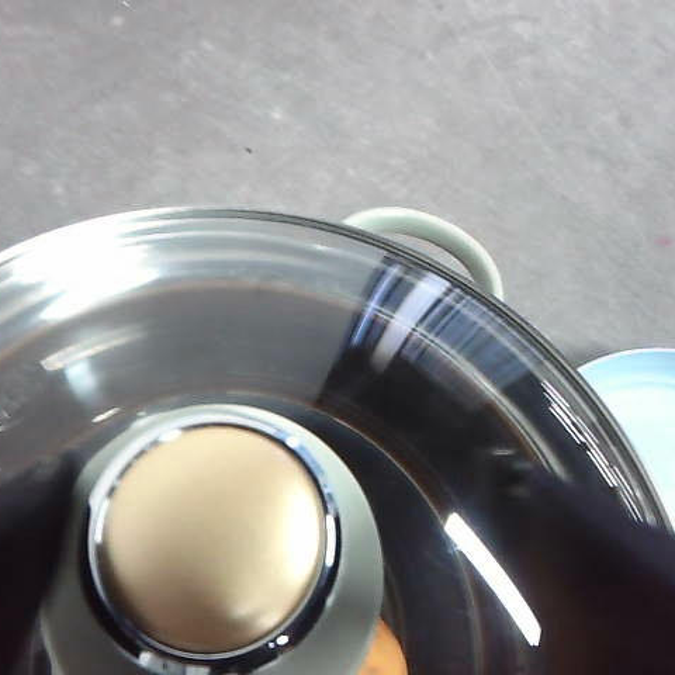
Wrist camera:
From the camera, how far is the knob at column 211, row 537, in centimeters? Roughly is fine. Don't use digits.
eleven centimetres
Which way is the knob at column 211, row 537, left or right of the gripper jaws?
left
